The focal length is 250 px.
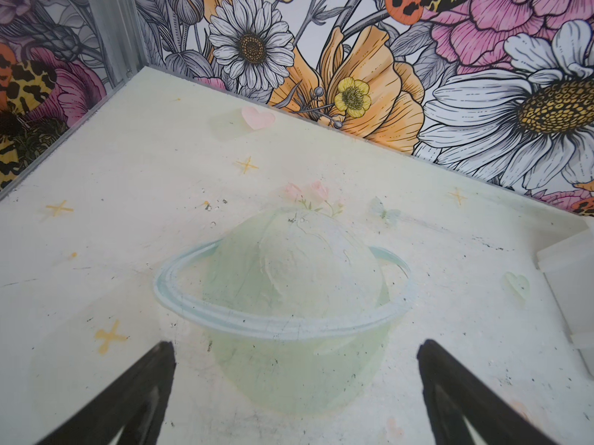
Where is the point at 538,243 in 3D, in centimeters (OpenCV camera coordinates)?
(36.6, 2.9, 37.7)

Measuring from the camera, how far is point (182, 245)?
0.834ft

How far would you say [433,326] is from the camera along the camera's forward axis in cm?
27.0

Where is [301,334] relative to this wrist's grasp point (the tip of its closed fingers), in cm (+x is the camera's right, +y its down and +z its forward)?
(0.3, 5.0, 14.2)

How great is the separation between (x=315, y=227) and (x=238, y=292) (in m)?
0.11

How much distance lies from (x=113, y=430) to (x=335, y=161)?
1.133ft

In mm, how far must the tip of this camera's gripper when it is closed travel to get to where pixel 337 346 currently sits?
161

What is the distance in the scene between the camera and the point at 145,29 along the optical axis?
37.2cm

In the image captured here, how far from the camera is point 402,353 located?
25.0 centimetres

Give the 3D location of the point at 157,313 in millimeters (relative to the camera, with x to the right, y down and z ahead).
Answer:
(-121, 74, 220)

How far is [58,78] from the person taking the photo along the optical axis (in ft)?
1.01

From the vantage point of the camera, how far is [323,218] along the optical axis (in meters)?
0.31

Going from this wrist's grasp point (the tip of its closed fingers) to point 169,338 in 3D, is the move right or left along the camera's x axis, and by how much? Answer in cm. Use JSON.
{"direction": "left", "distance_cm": 10.8}

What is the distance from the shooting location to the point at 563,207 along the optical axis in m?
0.46

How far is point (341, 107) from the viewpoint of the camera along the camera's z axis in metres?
0.41

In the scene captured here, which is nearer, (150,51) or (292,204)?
(292,204)

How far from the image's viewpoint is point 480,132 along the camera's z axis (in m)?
0.39

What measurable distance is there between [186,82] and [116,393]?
41.4 centimetres

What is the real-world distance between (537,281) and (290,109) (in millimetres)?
435

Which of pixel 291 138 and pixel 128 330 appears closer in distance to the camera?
pixel 128 330

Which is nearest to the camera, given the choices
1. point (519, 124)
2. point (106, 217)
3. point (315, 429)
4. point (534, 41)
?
point (315, 429)

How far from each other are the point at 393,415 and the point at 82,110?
1.681ft

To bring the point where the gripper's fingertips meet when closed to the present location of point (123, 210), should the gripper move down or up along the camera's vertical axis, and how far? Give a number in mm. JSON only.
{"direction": "up", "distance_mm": 59}

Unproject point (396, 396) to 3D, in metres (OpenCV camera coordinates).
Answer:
(0.090, 0.147, 0.230)

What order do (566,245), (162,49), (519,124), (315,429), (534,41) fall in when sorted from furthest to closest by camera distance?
(162,49), (519,124), (566,245), (534,41), (315,429)

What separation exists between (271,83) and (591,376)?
1.766ft

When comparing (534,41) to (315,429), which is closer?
(315,429)
